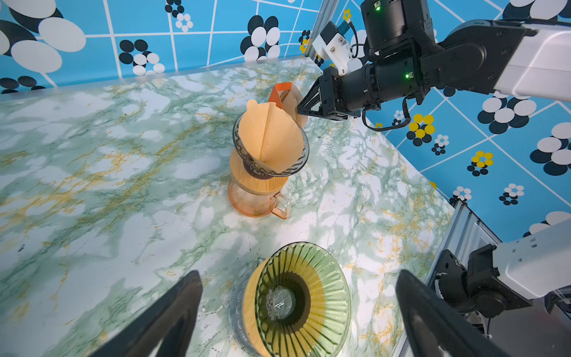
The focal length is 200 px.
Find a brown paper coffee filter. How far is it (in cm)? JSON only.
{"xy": [268, 131], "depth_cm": 31.4}
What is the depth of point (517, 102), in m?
0.477
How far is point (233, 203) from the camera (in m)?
0.361
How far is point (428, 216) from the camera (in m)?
0.549
